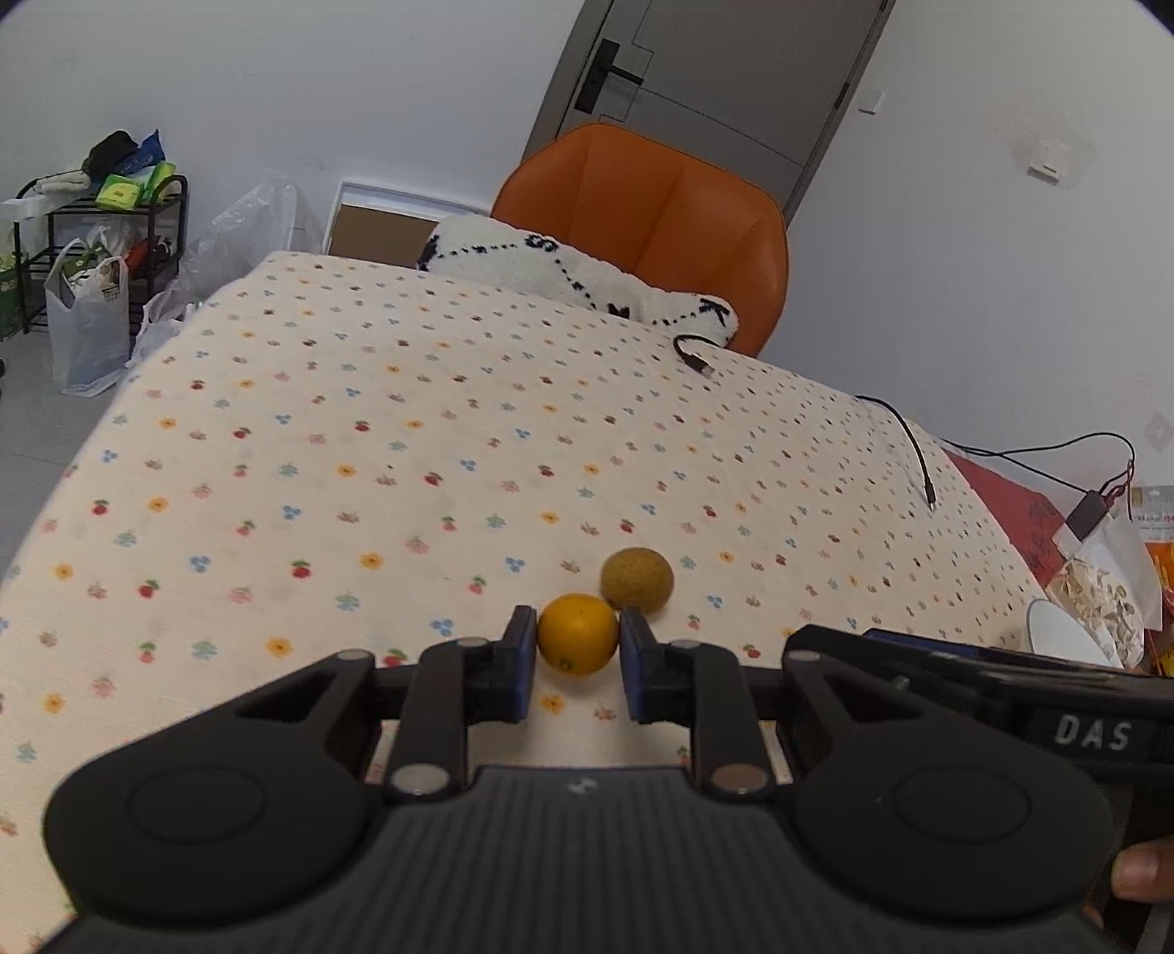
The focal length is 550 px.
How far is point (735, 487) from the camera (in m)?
0.31
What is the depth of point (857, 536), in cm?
31.9
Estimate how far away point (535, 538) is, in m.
0.22
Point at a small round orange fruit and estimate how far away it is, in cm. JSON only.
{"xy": [577, 627], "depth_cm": 14.8}
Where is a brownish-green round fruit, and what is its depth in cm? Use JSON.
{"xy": [633, 577], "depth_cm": 19.9}
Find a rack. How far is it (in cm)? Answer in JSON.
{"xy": [148, 273], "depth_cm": 110.0}
